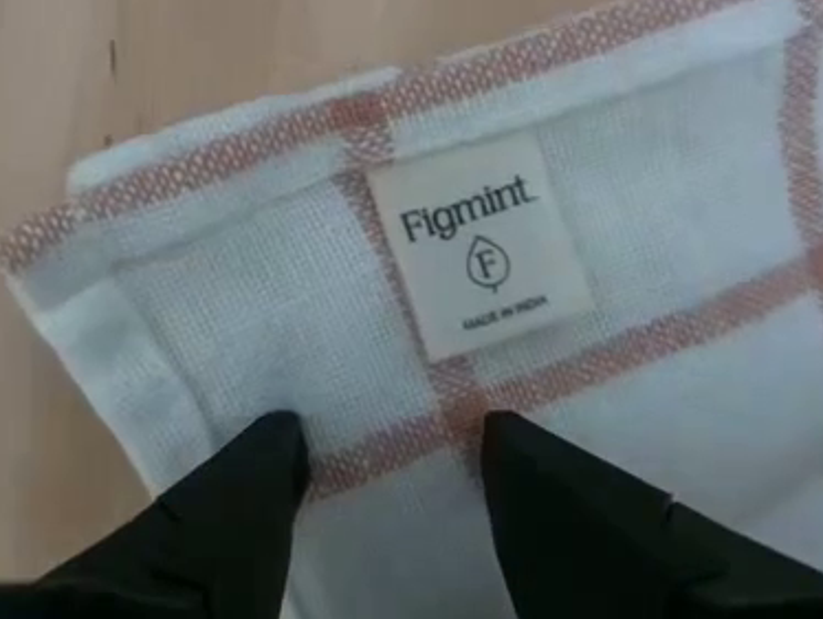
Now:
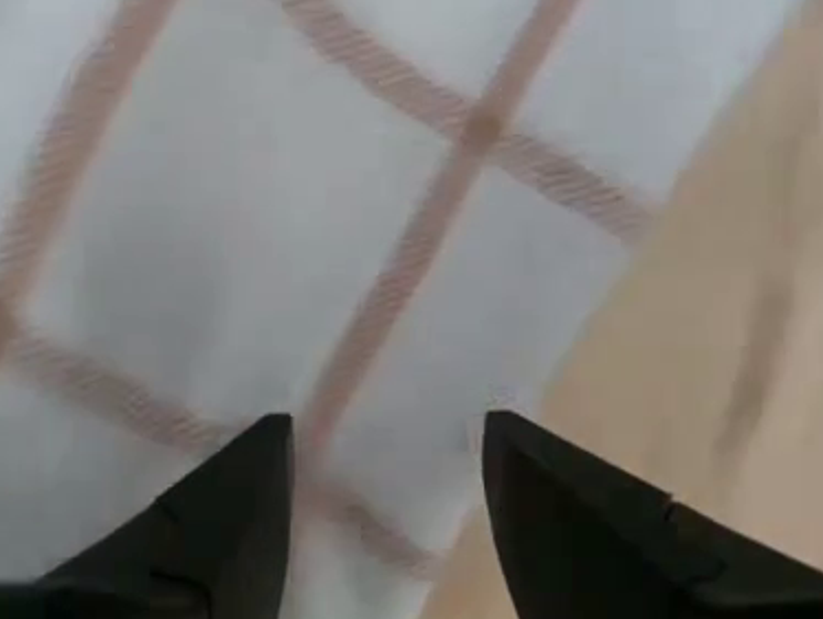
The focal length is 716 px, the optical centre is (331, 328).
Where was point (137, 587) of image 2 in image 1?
on the gripper
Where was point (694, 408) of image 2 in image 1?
out of view
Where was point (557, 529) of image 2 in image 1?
on the gripper
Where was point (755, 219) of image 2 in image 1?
out of view
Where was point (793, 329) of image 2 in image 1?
out of view
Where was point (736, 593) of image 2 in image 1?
on the gripper
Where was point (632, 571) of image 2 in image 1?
on the gripper
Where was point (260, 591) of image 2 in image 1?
on the gripper
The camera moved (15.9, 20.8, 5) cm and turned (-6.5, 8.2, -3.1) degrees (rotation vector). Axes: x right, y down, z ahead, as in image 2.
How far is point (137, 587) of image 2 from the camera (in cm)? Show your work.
Match in image 1: it moves with the camera, so can't triangulate
Depth by eye ~ 5.7 cm
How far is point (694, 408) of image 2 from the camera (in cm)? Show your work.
Match in image 1: out of view, so can't triangulate
Depth by eye ~ 15.1 cm
